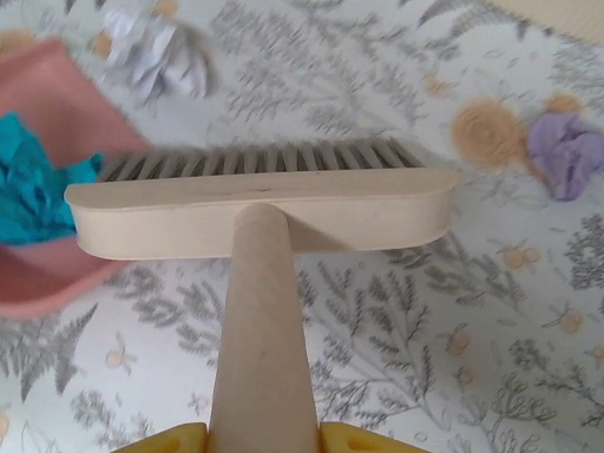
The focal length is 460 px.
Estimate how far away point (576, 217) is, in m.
0.275
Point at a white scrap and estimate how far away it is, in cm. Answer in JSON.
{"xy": [153, 52], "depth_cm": 27.9}
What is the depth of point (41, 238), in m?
0.219
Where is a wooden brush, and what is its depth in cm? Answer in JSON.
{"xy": [260, 211], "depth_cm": 16.4}
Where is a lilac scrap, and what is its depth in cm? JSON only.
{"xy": [572, 152], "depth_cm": 26.0}
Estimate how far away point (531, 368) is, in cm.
25.7
